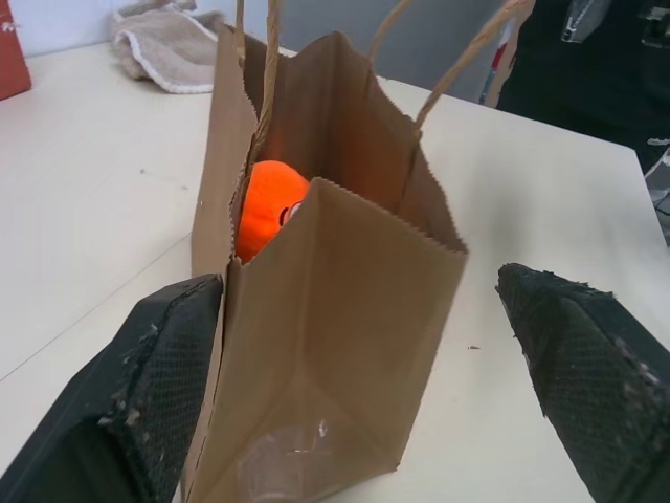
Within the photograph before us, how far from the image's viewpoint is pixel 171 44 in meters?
0.556

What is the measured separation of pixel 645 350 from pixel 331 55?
19.6cm

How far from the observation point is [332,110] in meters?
0.226

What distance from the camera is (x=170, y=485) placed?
69mm

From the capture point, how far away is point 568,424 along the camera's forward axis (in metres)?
0.076

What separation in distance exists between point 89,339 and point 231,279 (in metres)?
0.191

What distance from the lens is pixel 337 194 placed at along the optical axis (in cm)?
13.8

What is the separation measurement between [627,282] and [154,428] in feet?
1.318

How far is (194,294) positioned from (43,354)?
0.212 m

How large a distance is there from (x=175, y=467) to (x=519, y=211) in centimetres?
41.7

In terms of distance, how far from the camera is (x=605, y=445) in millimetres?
66

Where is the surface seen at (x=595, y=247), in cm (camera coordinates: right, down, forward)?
(24.4, -0.6, 38.6)

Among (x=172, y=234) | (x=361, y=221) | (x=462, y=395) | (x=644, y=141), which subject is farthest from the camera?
(x=644, y=141)

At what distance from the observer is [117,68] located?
21.50 inches

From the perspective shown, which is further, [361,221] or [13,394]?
[13,394]

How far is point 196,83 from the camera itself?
1.719 feet

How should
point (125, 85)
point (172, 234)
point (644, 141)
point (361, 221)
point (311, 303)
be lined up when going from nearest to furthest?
point (361, 221), point (311, 303), point (172, 234), point (125, 85), point (644, 141)

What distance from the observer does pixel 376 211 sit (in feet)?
0.436

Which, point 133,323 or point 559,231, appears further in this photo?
point 559,231

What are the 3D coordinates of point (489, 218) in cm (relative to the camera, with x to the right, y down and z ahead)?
(15.0, -3.5, 40.4)

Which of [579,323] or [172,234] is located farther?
[172,234]

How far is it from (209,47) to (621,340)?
0.651m

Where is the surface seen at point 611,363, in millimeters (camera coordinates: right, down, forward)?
(43, 17, 64)
